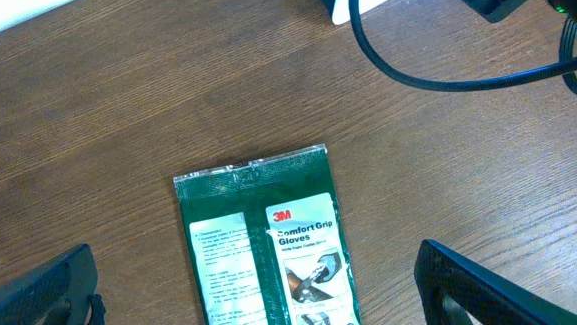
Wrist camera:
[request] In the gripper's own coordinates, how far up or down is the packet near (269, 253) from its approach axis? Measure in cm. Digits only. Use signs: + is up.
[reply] -13.8
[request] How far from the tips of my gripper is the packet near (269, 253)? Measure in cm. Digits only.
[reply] 19.9
